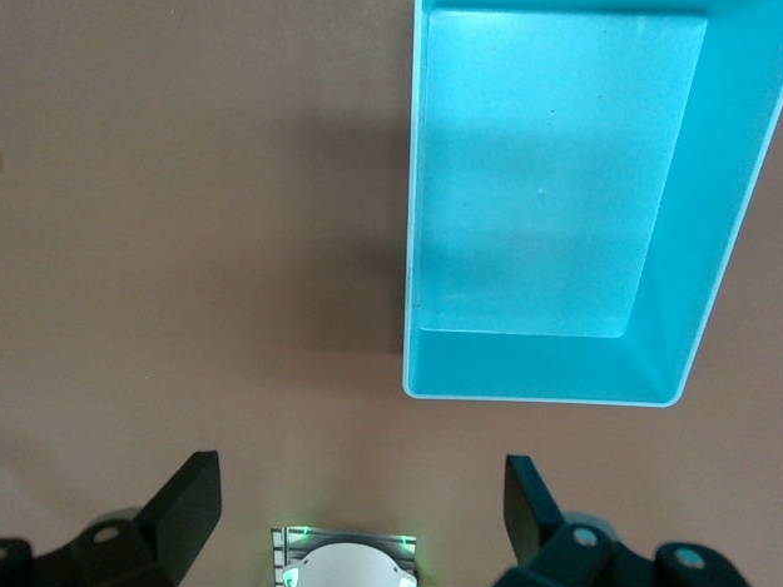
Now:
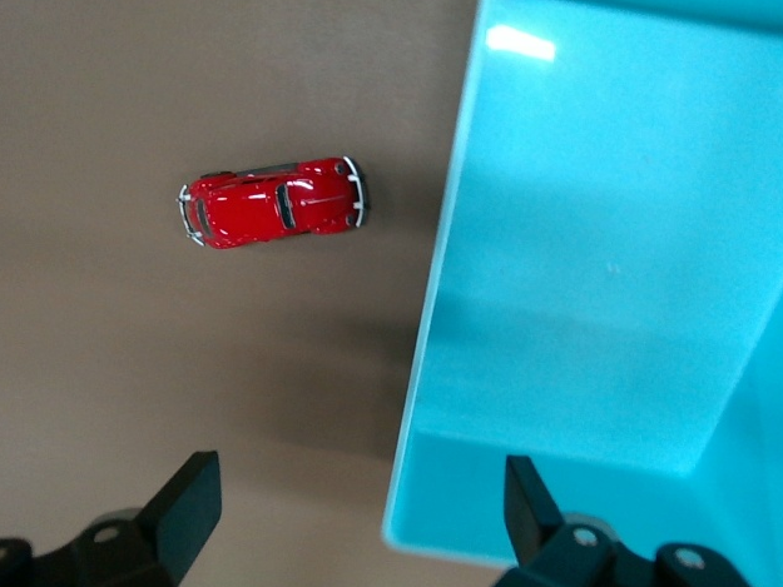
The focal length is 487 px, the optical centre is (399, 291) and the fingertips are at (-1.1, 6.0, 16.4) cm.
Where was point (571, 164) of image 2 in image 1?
[503, 119]
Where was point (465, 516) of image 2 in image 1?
[461, 376]
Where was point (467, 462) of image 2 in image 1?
[459, 345]
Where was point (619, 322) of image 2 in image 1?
[553, 230]
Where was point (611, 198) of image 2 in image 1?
[534, 140]
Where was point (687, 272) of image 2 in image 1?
[595, 186]
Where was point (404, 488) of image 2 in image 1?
[414, 363]
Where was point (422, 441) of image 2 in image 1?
[424, 335]
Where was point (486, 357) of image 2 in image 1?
[462, 268]
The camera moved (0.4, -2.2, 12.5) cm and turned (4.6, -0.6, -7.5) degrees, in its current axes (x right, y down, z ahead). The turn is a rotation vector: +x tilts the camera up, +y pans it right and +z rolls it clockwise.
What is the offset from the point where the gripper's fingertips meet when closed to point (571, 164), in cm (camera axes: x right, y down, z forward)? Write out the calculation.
In image 1: (503, 119)
Lens distortion: small
With the camera's turn undone = (503, 119) rotated by (-4.6, 0.6, 7.5) degrees = (524, 176)
Parallax in x = 524 - 571 = -47 px
Pixels from centre = 524 - 399 = 125 px
Depth = (focal length * move right - pixels from centre * move ahead) / parallax = (487 * 0.4 - 125 * 12.5) / (-47) = (194.8 - 1562.5) / (-47) = -1367.7 / (-47) = 29.1 cm
Right of the camera = (x - centre x) * depth / focal length = (571 - 399) * 29.1 / 487 = 10.3 cm
Down from the camera = (y - centre y) * depth / focal length = (164 - 291) * 29.1 / 487 = -7.6 cm
From the fingertips = (right, down, depth) - fingertips = (10.3, -7.6, 29.1) - (-1.1, 6.0, 16.4) = (11.4, -13.6, 12.7) cm
Would the fingertips close on that exact spot? no
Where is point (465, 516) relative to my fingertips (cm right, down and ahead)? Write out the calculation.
In image 1: (461, 376)
Lens distortion: small
With the camera's turn undone = (461, 376) rotated by (-4.6, 0.6, 7.5) degrees = (453, 425)
Parallax in y = 425 - 516 = -91 px
Pixels from centre = 425 - 291 = 134 px
Depth = (focal length * move down - pixels from centre * move ahead) / parallax = (487 * (-2.2) - 134 * 12.5) / (-91) = (-1071.4 - 1675) / (-91) = -2746.4 / (-91) = 30.2 cm
Right of the camera = (x - centre x) * depth / focal length = (465 - 399) * 30.2 / 487 = 4.1 cm
Down from the camera = (y - centre y) * depth / focal length = (516 - 291) * 30.2 / 487 = 14.0 cm
From the fingertips = (right, down, depth) - fingertips = (4.1, 14.0, 30.2) - (-1.1, 6.0, 16.4) = (5.2, 8.0, 13.8) cm
Would the fingertips close on that exact spot? no
